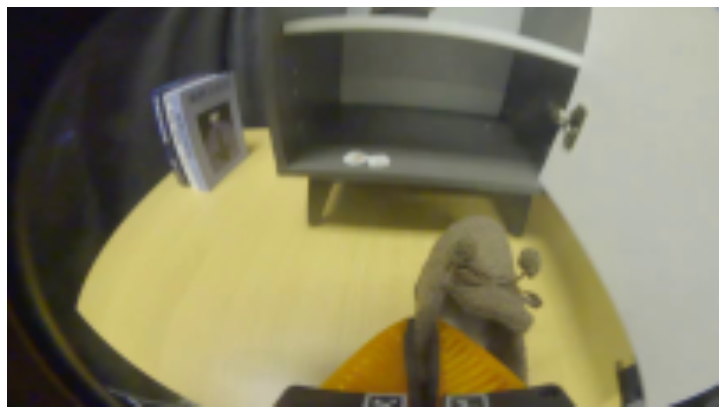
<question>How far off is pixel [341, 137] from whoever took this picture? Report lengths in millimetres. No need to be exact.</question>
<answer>371 millimetres.</answer>
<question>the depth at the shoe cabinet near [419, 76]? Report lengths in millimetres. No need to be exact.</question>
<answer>465 millimetres.</answer>
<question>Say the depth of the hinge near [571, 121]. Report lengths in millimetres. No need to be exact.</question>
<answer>211 millimetres.</answer>
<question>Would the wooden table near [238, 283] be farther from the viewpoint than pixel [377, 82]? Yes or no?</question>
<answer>No.</answer>
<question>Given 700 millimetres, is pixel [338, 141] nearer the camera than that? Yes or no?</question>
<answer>Yes.</answer>
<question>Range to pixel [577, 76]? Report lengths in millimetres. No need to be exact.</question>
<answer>189 millimetres.</answer>
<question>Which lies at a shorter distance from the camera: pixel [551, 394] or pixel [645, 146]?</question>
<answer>Pixel [551, 394].</answer>
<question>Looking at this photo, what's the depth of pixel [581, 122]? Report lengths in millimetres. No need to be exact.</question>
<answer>194 millimetres.</answer>
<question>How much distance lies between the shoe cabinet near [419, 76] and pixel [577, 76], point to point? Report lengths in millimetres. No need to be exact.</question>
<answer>326 millimetres.</answer>
